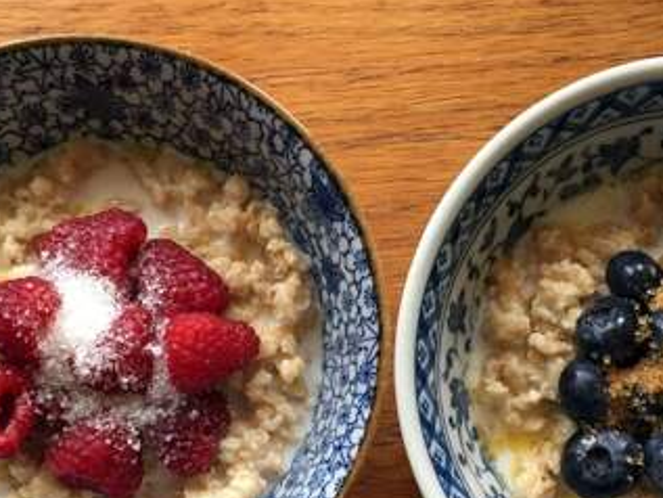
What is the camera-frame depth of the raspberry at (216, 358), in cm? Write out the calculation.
Opposite edges: (161, 351), (259, 351)
Physical size across the line of sight ≈ 2.1 cm
Apparent size = 259 - 161 = 98 px
Focal length ≈ 1030 px
Distance = focal length × physical size / apparent size = 1030 × 2.1 / 98 = 22.1 cm
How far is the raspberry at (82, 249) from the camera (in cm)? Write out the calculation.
Opposite edges: (30, 246), (132, 282)
Physical size across the line of sight ≈ 2.5 cm
Apparent size = √((132 - 30)² + (282 - 246)²) = 108 px
Distance = focal length × physical size / apparent size = 1030 × 2.5 / 108 = 23.8 cm
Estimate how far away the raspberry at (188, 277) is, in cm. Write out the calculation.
Opposite edges: (135, 286), (228, 286)
Physical size across the line of sight ≈ 2.1 cm
Apparent size = 228 - 135 = 93 px
Distance = focal length × physical size / apparent size = 1030 × 2.1 / 93 = 23.3 cm
